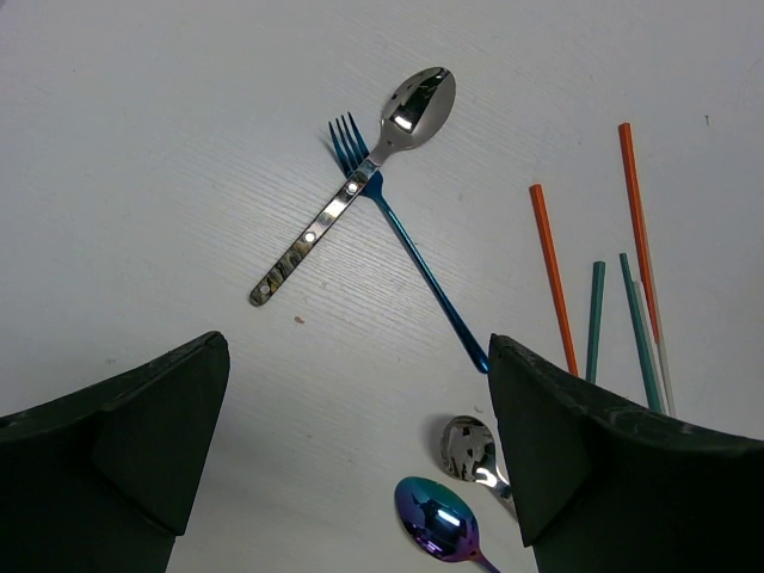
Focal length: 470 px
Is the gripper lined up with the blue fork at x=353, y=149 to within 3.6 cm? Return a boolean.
False
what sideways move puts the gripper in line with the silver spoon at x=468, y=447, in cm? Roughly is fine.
7 right
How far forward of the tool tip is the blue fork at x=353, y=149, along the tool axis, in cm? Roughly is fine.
21
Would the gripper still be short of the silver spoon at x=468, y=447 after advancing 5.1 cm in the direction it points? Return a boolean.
False
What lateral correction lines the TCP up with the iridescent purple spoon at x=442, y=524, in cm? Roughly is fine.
5 right
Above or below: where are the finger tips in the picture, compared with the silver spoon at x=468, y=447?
Above
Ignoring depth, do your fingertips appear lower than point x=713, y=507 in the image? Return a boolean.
False
